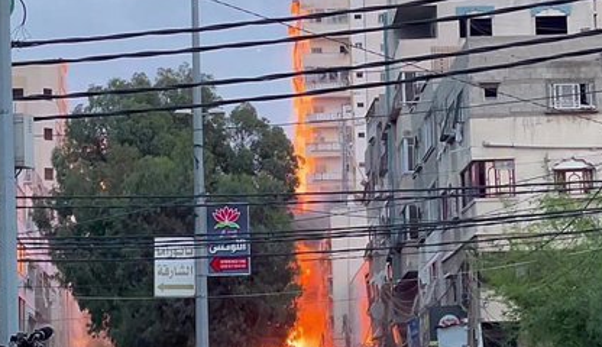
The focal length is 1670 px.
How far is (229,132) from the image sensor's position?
64222 millimetres

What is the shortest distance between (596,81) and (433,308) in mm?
11638

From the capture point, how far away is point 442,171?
69657 mm

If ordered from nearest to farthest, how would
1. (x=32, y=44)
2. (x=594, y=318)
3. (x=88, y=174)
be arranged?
(x=32, y=44) → (x=594, y=318) → (x=88, y=174)

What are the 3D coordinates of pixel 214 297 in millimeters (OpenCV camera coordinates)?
(-2887, 4148, 56075)

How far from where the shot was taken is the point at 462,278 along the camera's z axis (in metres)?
65.5

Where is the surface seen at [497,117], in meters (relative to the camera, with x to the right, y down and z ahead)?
(7.30, -2.07, 62.43)

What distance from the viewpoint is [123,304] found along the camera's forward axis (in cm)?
5877

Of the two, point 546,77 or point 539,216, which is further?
point 546,77

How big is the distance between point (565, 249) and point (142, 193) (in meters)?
14.9

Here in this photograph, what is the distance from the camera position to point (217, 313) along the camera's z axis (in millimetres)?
56449

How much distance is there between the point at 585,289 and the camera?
48.4 metres

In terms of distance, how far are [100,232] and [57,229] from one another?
4.39 m

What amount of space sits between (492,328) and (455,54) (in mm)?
26143

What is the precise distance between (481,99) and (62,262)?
1654 cm

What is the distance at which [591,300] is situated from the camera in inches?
1835

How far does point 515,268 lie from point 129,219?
44.3 feet

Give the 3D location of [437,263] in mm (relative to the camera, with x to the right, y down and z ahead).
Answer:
(5937, 3928, 72770)

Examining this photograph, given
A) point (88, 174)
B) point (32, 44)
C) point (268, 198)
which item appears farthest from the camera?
point (88, 174)

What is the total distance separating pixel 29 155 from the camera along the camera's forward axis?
18817 millimetres

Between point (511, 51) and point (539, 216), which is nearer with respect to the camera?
point (539, 216)

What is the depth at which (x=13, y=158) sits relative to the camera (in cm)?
1860

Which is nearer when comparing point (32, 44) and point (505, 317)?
point (32, 44)
